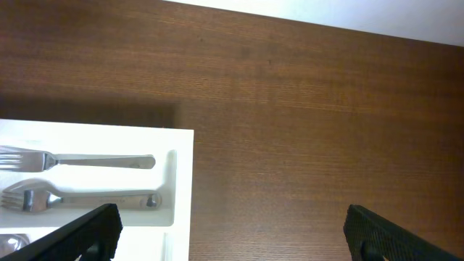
the fork near column 31, row 160 offset left or right of the gripper ... 25.4 centimeters left
the fork near column 31, row 160 forward separation from the jaw tips along the tool axis ... 17.9 centimeters
